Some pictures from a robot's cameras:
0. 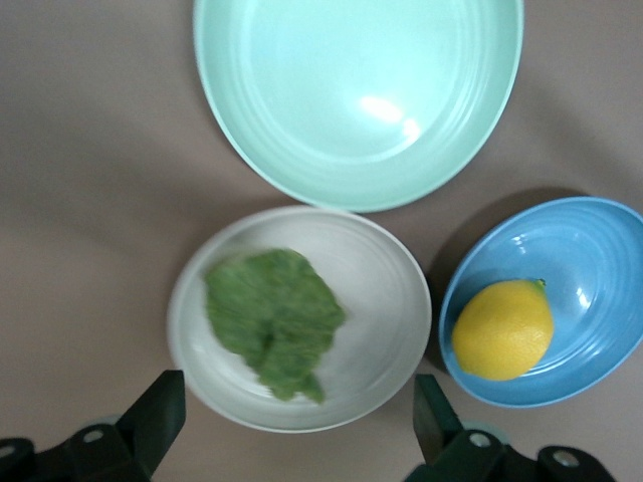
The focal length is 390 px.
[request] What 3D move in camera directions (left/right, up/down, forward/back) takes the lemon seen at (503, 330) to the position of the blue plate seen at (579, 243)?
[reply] Right by 80 mm / up by 66 mm / forward by 34 mm.
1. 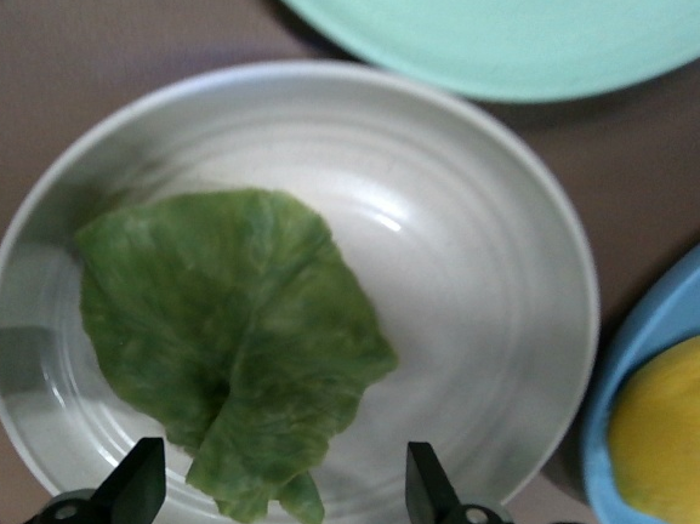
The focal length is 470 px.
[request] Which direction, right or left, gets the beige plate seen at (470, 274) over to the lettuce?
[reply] Left.
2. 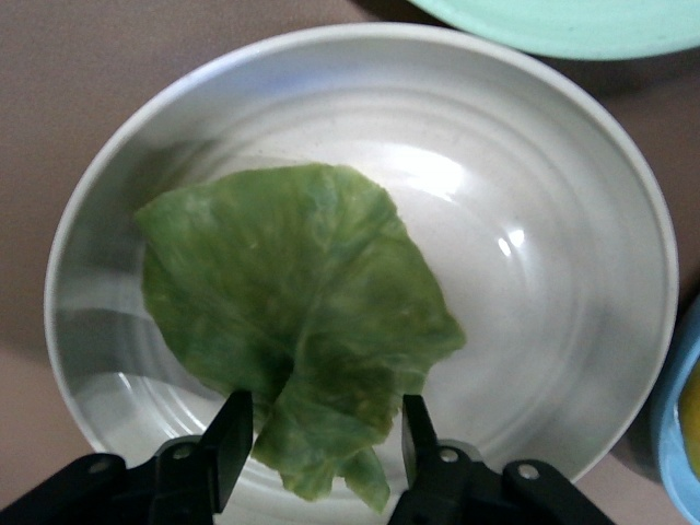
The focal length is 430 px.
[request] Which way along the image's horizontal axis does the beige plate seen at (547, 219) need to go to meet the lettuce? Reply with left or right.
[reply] Left.
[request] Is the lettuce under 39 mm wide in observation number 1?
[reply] No.
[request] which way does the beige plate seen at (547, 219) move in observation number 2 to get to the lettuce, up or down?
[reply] Down.
